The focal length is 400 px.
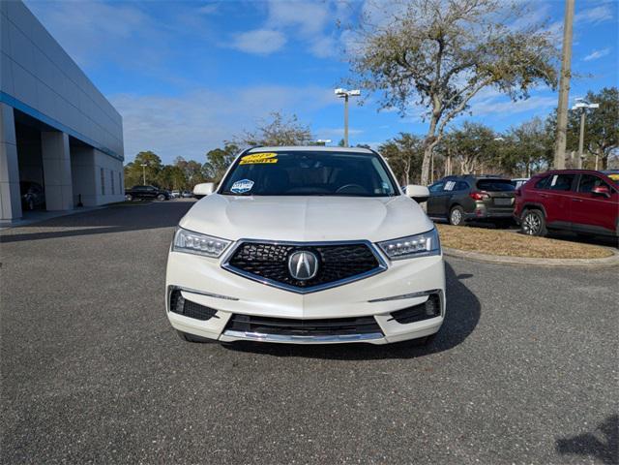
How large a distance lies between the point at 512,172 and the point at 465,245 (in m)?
42.7

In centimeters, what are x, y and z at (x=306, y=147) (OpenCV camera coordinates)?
(-4, -94, 447)

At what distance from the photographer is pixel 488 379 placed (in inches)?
109

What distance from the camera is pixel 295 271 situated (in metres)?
2.48

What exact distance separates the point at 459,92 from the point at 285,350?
45.4ft

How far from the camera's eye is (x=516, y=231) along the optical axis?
10.8 m

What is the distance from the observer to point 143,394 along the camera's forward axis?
252 centimetres

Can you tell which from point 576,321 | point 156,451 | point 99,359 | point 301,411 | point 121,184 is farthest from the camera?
point 121,184

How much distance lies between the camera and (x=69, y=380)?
8.87 feet

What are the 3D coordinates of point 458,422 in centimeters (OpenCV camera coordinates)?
(84, 107, 228)

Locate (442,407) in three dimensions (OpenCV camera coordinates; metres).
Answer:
(0.80, 1.05, 2.42)

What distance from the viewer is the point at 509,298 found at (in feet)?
15.2

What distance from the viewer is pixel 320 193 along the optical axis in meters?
3.62

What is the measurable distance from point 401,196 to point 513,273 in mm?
3252

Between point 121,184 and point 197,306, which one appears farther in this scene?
point 121,184

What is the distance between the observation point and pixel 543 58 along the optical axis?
12.7 meters

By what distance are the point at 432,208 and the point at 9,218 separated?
1383 cm

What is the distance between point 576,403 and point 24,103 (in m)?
18.9

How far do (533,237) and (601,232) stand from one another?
1.25 m

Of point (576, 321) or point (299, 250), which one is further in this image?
point (576, 321)

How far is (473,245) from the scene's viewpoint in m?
7.86

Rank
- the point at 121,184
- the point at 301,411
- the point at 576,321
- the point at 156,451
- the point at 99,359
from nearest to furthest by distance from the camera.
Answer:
the point at 156,451, the point at 301,411, the point at 99,359, the point at 576,321, the point at 121,184

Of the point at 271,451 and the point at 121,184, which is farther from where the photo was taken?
the point at 121,184
